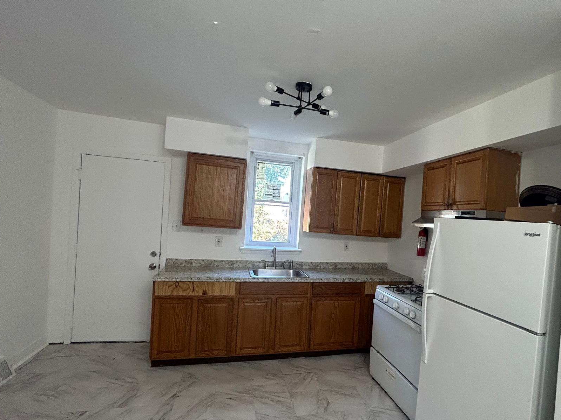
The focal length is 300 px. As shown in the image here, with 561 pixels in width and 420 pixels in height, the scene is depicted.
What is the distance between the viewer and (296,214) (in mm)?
3895

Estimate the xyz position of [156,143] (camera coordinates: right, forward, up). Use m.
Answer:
(-1.37, 3.56, 0.73)

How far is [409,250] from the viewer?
11.4 feet

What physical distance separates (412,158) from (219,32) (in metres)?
2.16

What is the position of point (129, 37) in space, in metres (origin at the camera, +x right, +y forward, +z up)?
(-0.82, 1.82, 0.96)

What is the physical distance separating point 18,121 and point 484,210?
386 cm

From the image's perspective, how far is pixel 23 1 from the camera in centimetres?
162

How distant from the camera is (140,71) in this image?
2.24 m

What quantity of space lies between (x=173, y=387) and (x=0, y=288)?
1.62m

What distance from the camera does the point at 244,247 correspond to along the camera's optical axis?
3.70 metres

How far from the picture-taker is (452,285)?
1.70 m

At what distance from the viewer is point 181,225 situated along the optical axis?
3551mm

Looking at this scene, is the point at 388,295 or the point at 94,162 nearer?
the point at 388,295

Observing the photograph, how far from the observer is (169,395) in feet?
8.11

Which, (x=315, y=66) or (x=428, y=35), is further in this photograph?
(x=315, y=66)

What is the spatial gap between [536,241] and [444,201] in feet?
4.33

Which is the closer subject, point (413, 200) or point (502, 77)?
point (502, 77)

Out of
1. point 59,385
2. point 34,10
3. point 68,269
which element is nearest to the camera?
point 34,10

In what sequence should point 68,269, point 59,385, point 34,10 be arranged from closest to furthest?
point 34,10 < point 59,385 < point 68,269

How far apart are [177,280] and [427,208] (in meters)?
2.49

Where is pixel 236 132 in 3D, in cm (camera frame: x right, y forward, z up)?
(-46, 340, 84)

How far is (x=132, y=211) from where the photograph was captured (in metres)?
3.49

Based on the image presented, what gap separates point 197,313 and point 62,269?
1.58m
